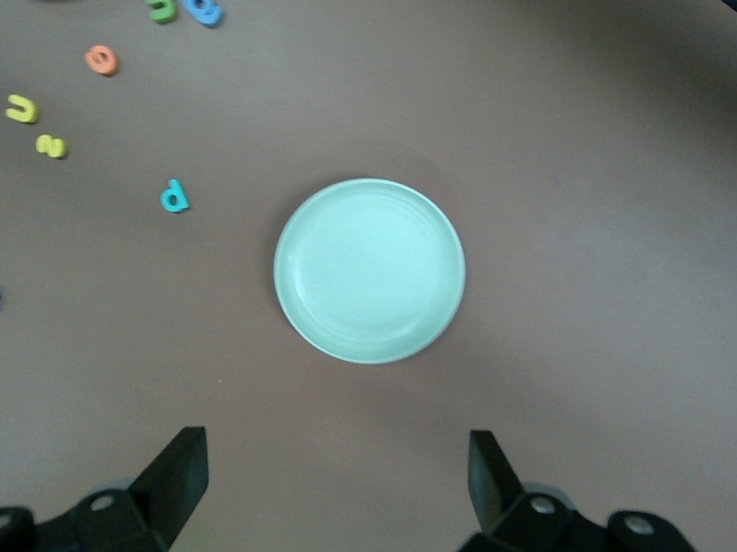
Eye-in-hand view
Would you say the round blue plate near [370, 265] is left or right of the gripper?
I'd say right.
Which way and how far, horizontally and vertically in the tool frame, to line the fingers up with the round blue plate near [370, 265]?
Move 1.3 cm right and 3.6 cm up.
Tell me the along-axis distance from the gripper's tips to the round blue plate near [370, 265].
Looks like 32.8 cm.
